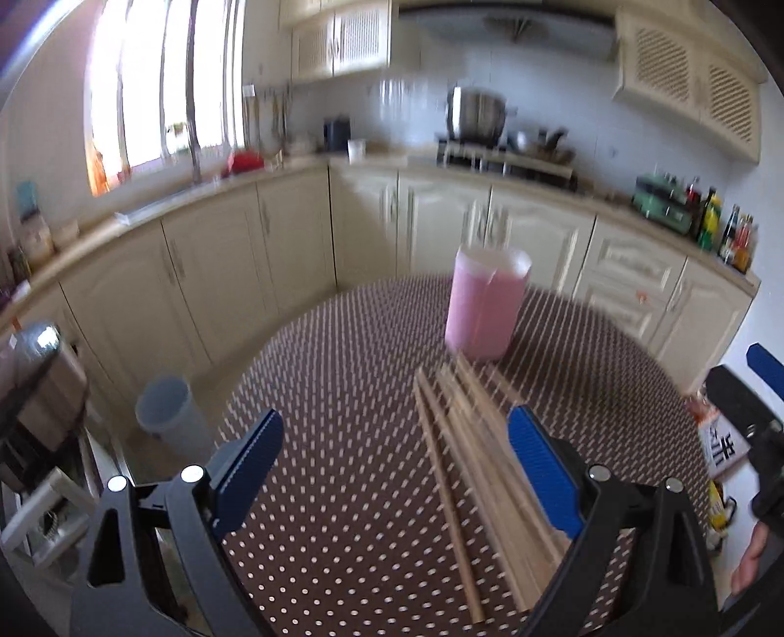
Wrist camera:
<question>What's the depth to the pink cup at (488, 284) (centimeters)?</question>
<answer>30.8cm from the camera.</answer>
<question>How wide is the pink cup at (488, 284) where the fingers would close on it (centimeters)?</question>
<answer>That'd be about 8.4cm.</answer>
